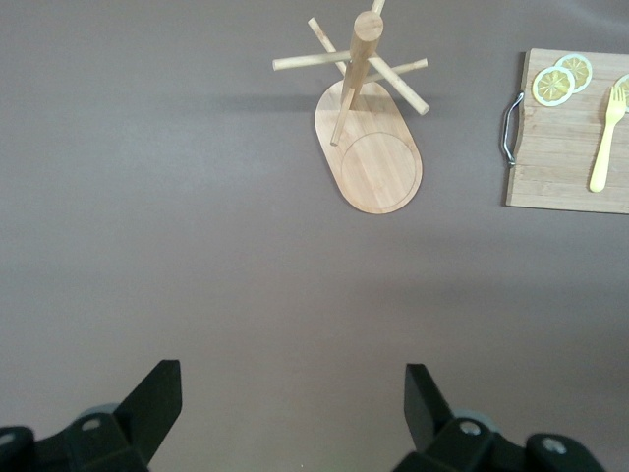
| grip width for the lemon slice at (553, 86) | 2.4 inches |
